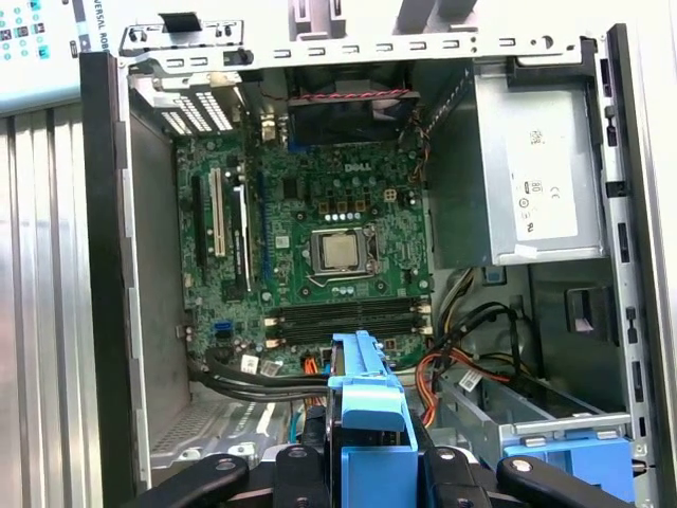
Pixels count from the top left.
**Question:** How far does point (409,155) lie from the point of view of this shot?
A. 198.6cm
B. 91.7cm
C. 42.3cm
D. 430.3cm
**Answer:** C. 42.3cm

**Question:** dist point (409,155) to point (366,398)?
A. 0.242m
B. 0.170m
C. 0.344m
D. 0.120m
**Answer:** C. 0.344m

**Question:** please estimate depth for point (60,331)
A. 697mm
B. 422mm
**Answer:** B. 422mm

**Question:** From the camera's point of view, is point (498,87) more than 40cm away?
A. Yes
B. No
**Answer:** B. No

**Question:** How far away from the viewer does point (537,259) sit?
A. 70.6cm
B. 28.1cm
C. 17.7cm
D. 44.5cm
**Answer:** B. 28.1cm

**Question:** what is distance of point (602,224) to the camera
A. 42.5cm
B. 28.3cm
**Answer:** B. 28.3cm

